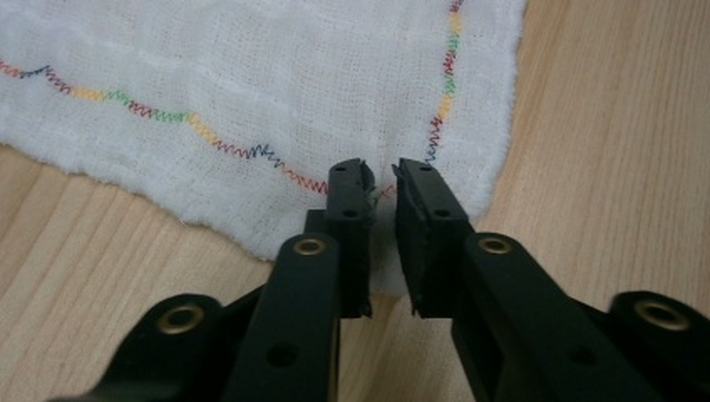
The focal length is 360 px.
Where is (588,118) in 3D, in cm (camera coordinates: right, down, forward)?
(8.7, -3.1, 13.5)

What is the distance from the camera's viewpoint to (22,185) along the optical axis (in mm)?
122

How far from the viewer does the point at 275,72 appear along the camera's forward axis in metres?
0.140

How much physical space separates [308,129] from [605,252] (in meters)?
0.107

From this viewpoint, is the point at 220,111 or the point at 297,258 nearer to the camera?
the point at 297,258

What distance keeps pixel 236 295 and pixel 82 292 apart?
0.047 meters

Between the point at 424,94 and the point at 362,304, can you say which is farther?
the point at 424,94

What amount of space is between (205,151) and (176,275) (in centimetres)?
4.3

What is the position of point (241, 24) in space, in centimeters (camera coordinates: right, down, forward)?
(-4.7, -7.3, 14.9)

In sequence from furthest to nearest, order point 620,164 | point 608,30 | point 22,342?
point 608,30 > point 620,164 > point 22,342

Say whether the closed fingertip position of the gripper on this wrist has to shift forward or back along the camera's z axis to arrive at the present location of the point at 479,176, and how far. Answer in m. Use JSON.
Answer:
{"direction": "forward", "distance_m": 0.018}

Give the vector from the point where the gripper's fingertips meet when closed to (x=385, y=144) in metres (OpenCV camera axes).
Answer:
(0.006, -0.015, 0.022)

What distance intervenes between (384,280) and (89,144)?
0.371ft

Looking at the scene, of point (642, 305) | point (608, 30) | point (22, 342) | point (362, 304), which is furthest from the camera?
point (608, 30)

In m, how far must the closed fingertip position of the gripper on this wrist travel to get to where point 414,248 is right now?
0.030

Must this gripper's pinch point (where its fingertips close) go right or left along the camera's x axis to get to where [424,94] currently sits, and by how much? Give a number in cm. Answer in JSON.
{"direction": "right", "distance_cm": 2.2}

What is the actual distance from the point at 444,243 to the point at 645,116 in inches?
4.56

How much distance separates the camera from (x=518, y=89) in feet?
0.458

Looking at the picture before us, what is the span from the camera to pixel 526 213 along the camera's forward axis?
12.1cm

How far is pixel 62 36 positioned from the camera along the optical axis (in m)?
0.145

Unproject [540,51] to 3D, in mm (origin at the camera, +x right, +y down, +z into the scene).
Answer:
(75, -61, 147)

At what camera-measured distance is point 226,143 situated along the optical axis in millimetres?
129

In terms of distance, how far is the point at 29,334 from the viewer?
0.105m

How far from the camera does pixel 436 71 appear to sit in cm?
14.2

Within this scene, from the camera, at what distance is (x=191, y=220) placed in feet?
0.386

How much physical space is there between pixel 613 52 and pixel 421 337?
0.139 metres
